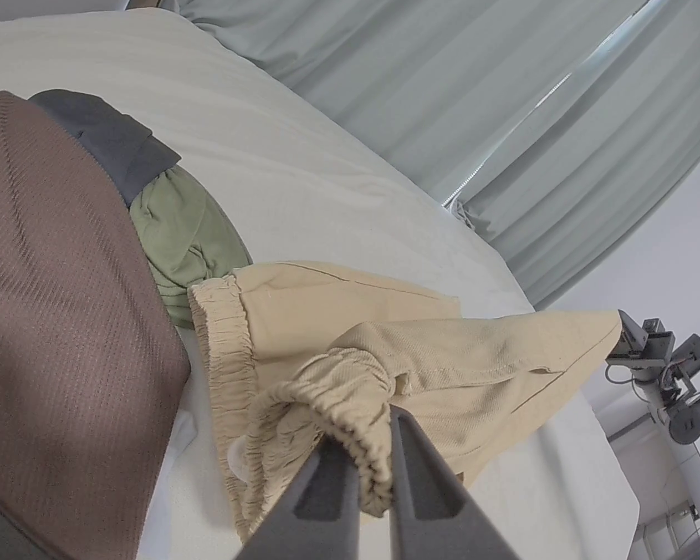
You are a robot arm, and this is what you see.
How far does the point at (151,39) lie from the point of view of this shot?
[1] 0.412 meters [2] 0.856 meters [3] 3.694 meters [4] 1.778 meters
Answer:
[1] 0.412 meters
How far does the point at (151,323) lie from the point of view of this shot?
[1] 0.152 meters [2] 0.546 meters [3] 0.288 meters [4] 0.080 meters
Answer:
[1] 0.152 meters
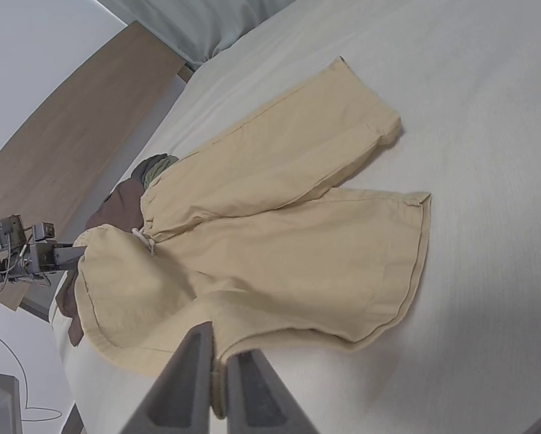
How far does the point at (37,164) lie from the point of view of this shot?
[1] 0.742 meters [2] 0.460 meters [3] 0.285 meters
Answer:
[1] 0.742 meters
How far does the point at (223,72) lie from the point of view of this shot?
[1] 0.188 meters [2] 0.871 meters [3] 0.405 meters
Answer:
[2] 0.871 meters
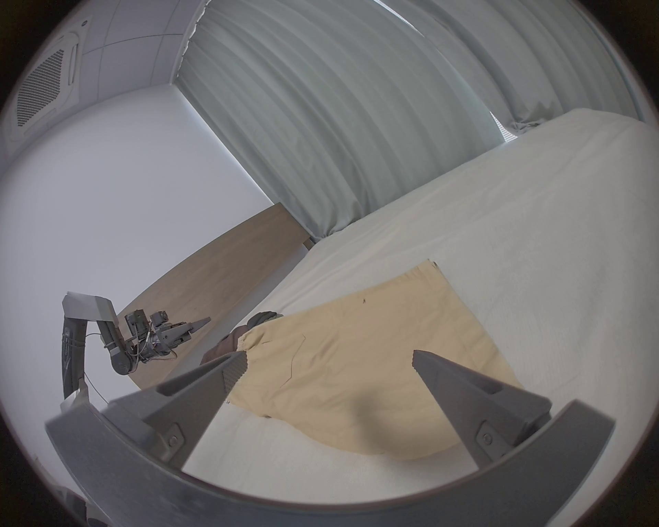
How far does the point at (188,288) lie from the point of view of this shot?
[1] 0.810 meters [2] 0.494 meters
Answer:
[1] 0.810 meters
How far does the point at (314,427) lie from the point of view of this shot?
[1] 0.152 meters [2] 0.078 meters
Answer:
[1] 0.152 meters
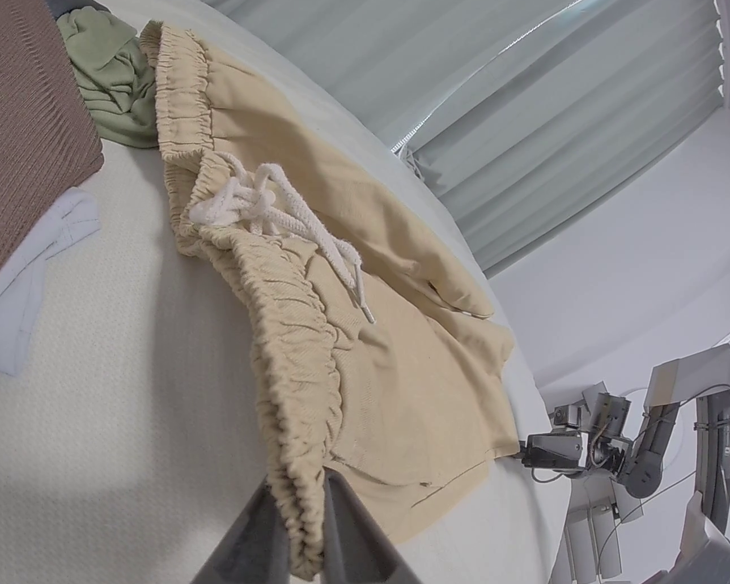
How far does the point at (91,482) lie from the point of view of this shot?
[1] 0.050 meters [2] 0.032 meters [3] 0.020 meters
Answer:
[1] 0.050 meters
How far does the point at (472,173) lie from the point of view of this shot?
[1] 0.696 meters [2] 3.336 meters [3] 1.524 meters [4] 7.300 meters
Answer:
[3] 1.524 meters
